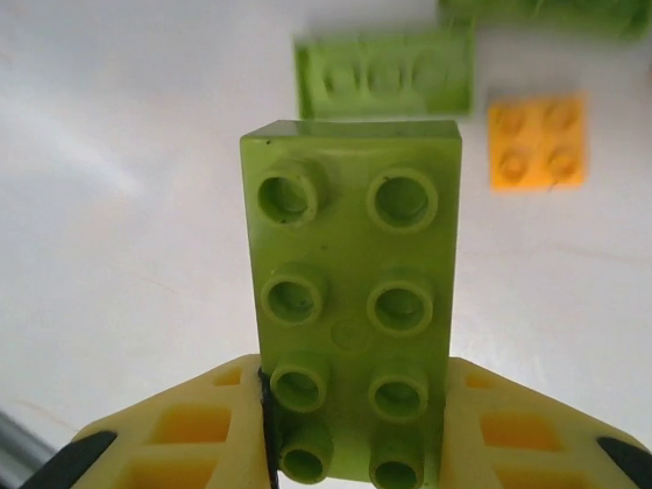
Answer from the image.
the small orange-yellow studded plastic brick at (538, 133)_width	1.2 inches
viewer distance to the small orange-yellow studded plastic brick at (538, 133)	6.2 inches
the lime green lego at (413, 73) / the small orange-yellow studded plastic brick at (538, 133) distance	1.9 inches
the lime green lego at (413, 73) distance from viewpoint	6.3 inches
